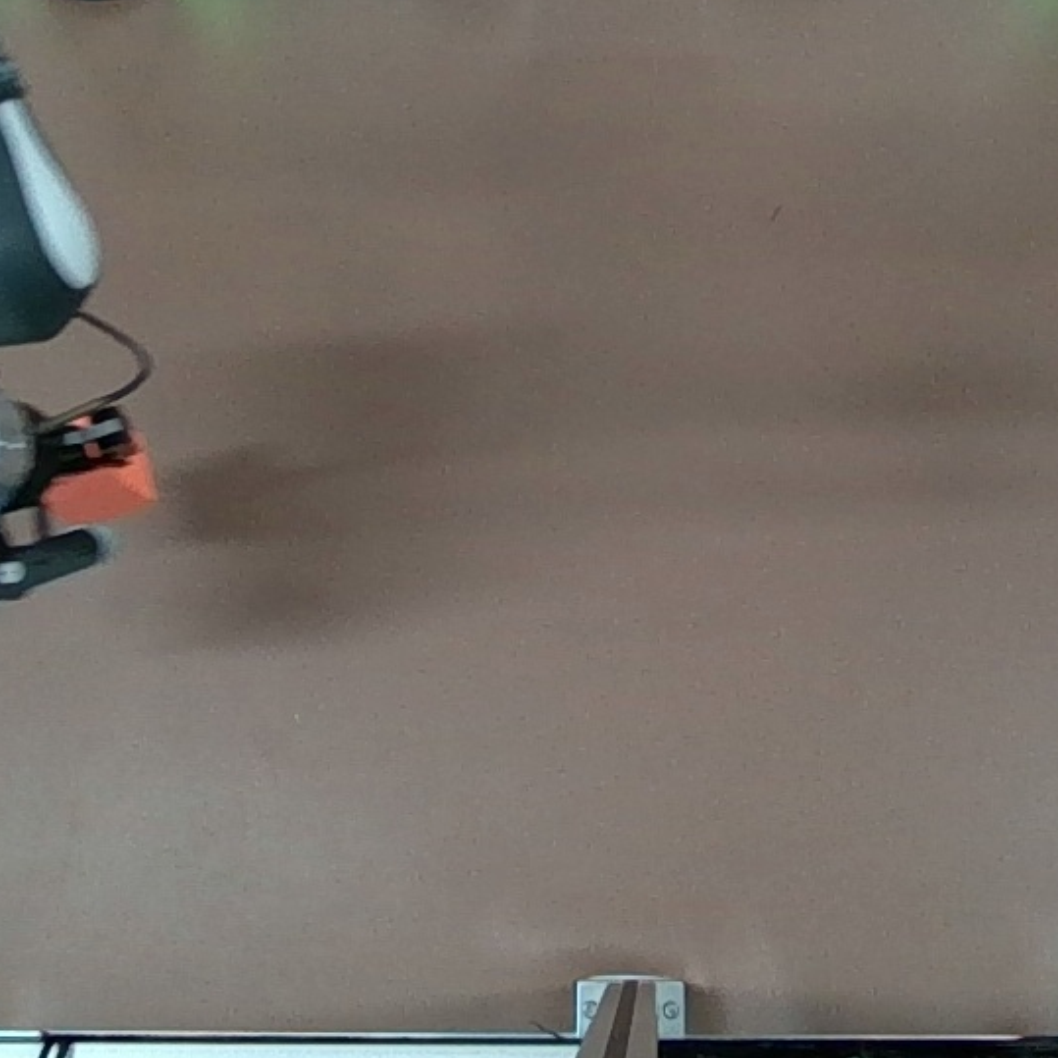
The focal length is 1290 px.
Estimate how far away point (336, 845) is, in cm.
100.9
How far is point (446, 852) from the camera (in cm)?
100.5
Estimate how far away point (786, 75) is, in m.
1.247
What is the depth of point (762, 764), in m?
1.021
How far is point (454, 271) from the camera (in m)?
1.180
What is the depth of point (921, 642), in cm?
105.2
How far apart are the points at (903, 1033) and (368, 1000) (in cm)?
39.8
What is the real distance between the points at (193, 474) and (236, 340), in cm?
12.6
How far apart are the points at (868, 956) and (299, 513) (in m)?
0.576
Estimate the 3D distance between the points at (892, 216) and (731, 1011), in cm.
68.3
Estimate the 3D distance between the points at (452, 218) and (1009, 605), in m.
0.598
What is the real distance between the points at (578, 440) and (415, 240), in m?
0.246
